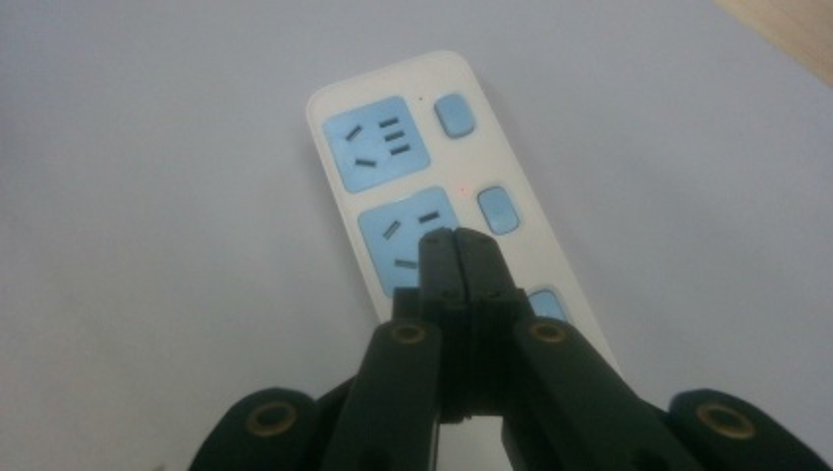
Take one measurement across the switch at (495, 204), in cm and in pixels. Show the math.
True size: about 1.9 cm
Opposite edges: (487, 188), (509, 232)
Size in pixels = sqrt((509 - 487)^2 + (232 - 188)^2) = 49 px
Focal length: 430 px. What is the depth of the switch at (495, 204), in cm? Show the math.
Distance from the camera = focal length * true size / size in pixels = 430 * 1.9 / 49 = 16.7 cm
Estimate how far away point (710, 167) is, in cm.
19.8
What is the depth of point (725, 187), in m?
0.20
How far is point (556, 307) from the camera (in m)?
0.15
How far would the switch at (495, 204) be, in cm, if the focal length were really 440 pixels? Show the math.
Distance from the camera = focal length * true size / size in pixels = 440 * 1.9 / 49 = 17.1 cm
